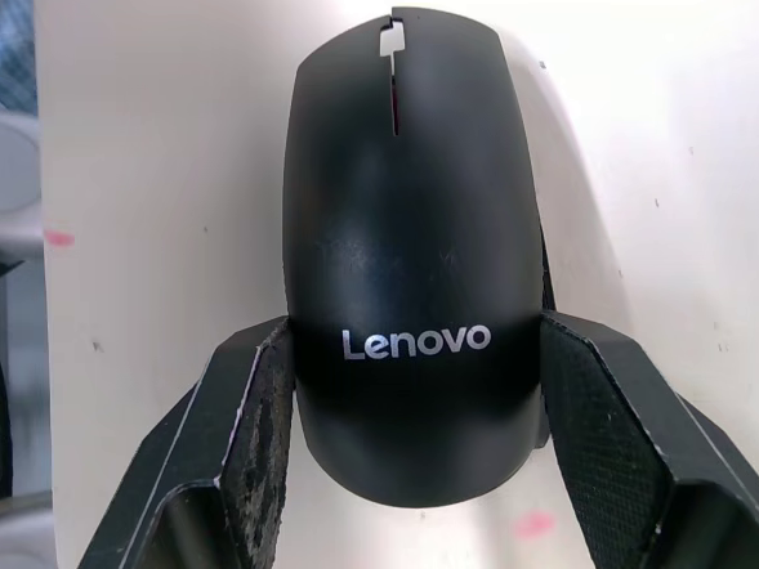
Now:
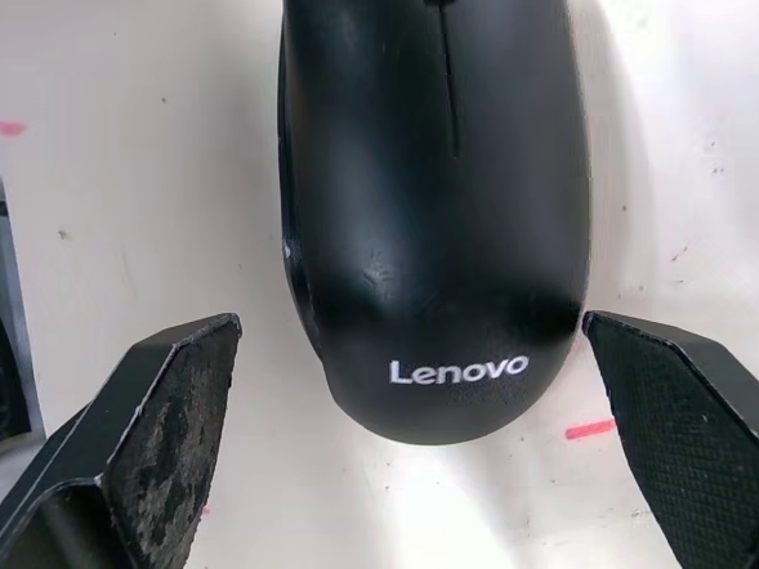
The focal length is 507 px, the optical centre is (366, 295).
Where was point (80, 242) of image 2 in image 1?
[112, 353]
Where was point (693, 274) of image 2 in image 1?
hidden
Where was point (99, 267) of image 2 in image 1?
[129, 379]
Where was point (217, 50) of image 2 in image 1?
[261, 183]
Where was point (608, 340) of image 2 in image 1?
on the gripper
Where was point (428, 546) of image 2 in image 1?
out of view
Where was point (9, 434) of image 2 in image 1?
out of view
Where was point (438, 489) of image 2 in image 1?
out of view
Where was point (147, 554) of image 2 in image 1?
on the gripper
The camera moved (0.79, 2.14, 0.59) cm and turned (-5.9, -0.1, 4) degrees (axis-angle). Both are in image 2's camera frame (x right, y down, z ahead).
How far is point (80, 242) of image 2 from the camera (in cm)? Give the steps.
In image 1: (112, 353)
Lens distortion: small
With the camera's turn undone = (112, 353) rotated by (5.9, 0.1, -4) degrees = (118, 318)
Parallax in y = 318 - 242 = 76 px
Pixels from centre = 318 - 295 = 23 px
Depth = (focal length * move down - pixels from centre * move ahead) / parallax = (507 * 2.14 - 23 * 0.59) / 76 = (1084.98 - 13.57) / 76 = 1071.41 / 76 = 14.1 cm
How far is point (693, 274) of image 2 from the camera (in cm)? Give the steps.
In image 1: hidden, so can't triangulate
Depth by eye ~ 12.2 cm
